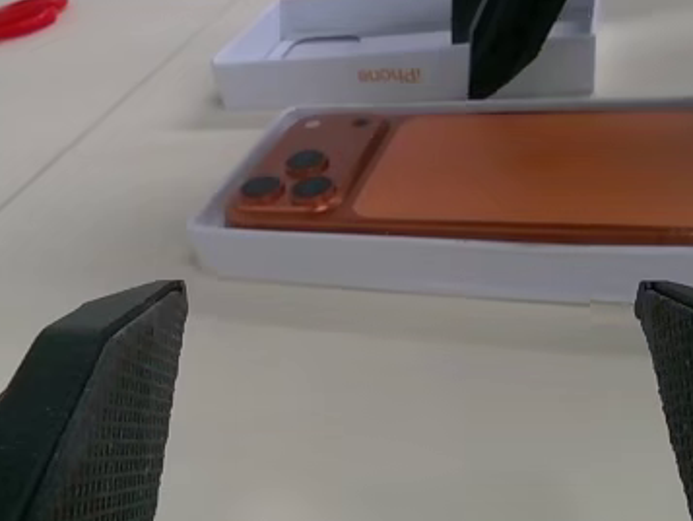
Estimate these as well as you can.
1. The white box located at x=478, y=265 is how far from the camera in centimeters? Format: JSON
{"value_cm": 22.2}
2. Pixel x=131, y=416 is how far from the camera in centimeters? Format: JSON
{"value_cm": 8.1}
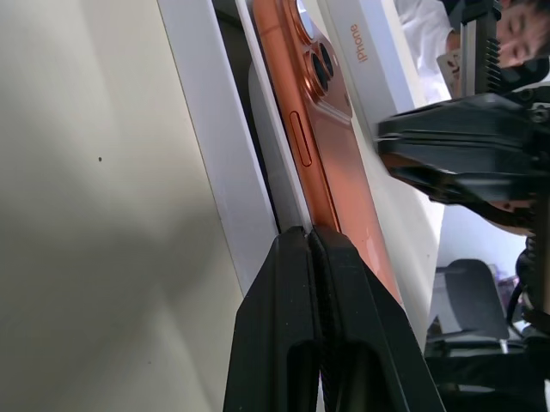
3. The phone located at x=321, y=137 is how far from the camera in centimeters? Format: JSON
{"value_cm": 11.0}
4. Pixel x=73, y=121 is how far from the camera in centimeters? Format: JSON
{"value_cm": 8.3}
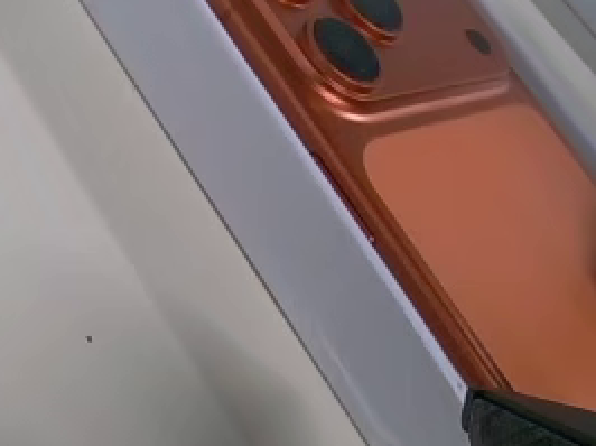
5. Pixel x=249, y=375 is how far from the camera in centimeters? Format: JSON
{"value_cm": 13.3}
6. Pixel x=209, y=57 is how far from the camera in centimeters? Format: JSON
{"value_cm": 14.4}
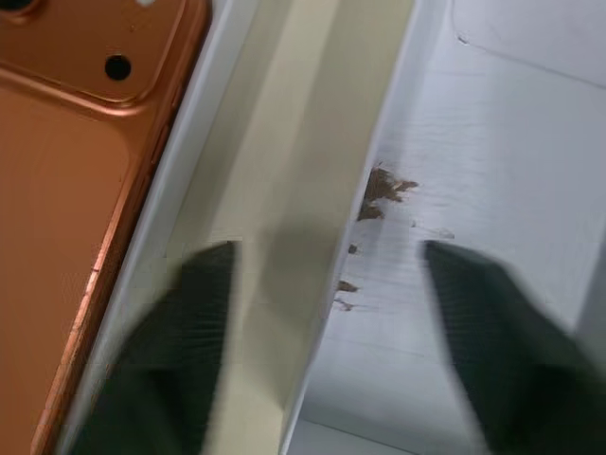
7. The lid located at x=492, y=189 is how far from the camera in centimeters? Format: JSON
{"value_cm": 13.0}
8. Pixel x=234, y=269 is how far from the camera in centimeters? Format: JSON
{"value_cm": 9.4}
